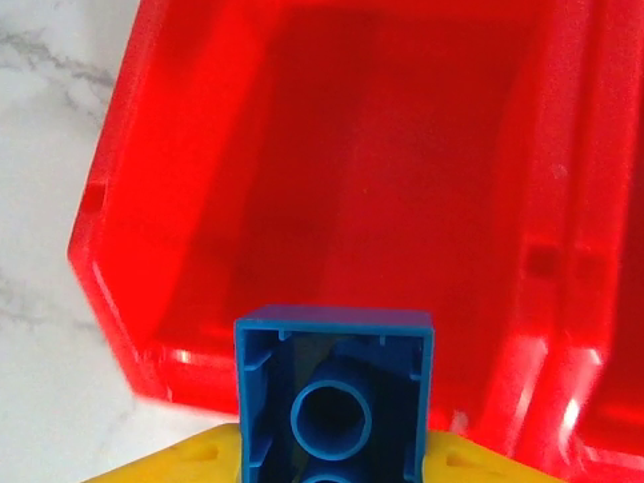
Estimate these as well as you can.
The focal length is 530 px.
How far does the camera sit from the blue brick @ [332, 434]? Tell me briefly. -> I'd estimate 0.09 meters.
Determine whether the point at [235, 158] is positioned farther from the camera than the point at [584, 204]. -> yes
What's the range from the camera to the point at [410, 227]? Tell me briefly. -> Maybe 0.20 meters.
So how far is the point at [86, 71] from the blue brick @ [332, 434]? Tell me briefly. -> 0.23 meters or so.
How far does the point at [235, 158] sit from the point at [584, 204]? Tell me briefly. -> About 0.13 meters apart.
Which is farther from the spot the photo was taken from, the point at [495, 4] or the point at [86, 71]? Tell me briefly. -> The point at [86, 71], I'd say.
